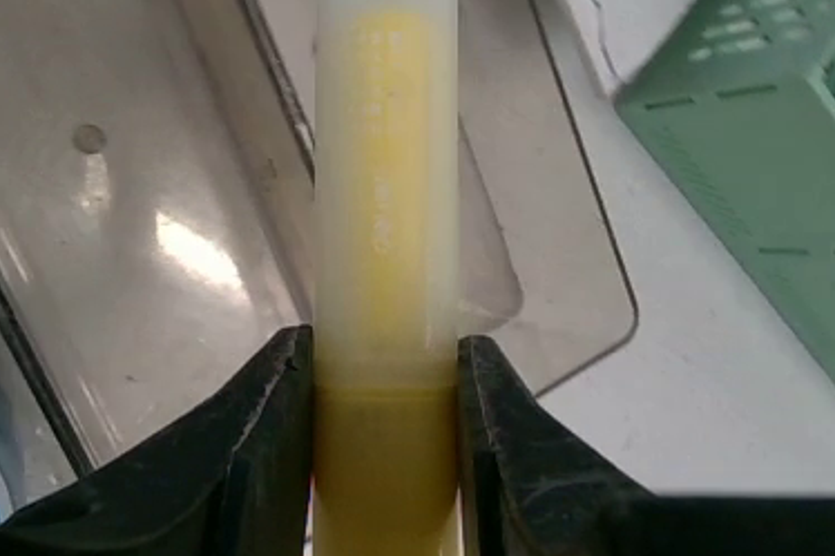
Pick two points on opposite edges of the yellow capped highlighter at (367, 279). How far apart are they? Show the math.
Real size ≈ 2.2 cm
Edge pixels: (315, 279), (456, 279)
Apparent size = 456 - 315 = 141 px
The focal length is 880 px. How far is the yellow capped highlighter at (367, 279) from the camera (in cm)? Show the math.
Depth = focal length · real size / apparent size = 880 · 2.2 / 141 = 13.7 cm
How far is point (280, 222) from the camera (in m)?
0.276
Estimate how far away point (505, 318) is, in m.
0.317
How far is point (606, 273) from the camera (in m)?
0.337
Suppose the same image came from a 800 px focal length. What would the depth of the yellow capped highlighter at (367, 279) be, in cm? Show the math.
Depth = focal length · real size / apparent size = 800 · 2.2 / 141 = 12.5 cm
